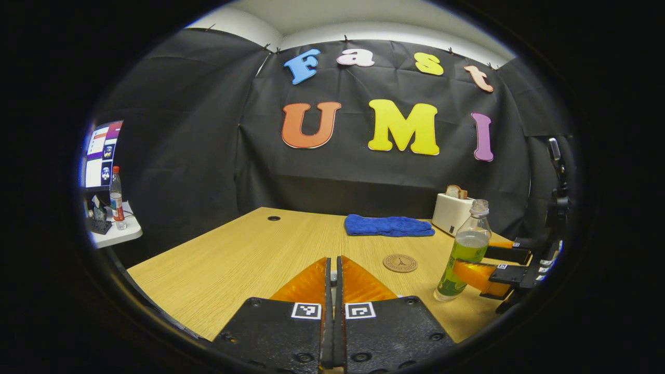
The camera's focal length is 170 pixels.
the spot at column 395, row 89 depth from viewpoint	26 inches
distance camera to the bottle near column 465, row 254	6 inches
distance camera to the spot at column 293, row 313	2 inches
